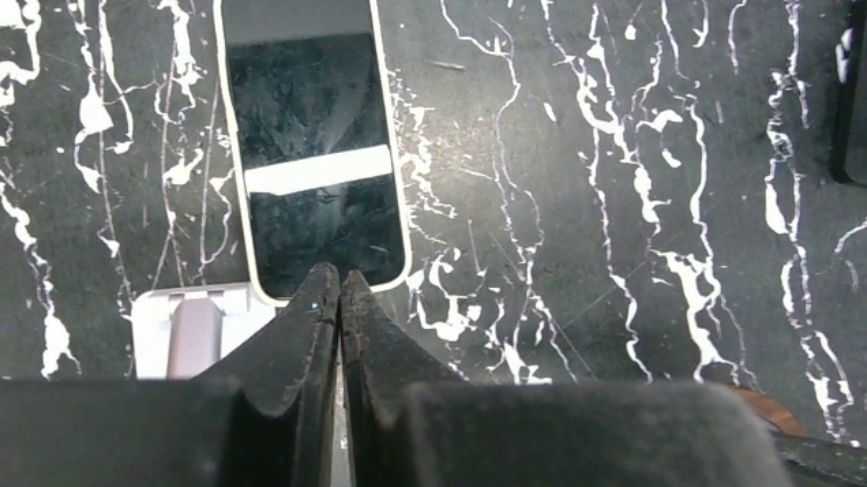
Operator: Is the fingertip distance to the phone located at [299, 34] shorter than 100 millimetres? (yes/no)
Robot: No
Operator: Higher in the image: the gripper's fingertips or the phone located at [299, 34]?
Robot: The phone located at [299, 34]
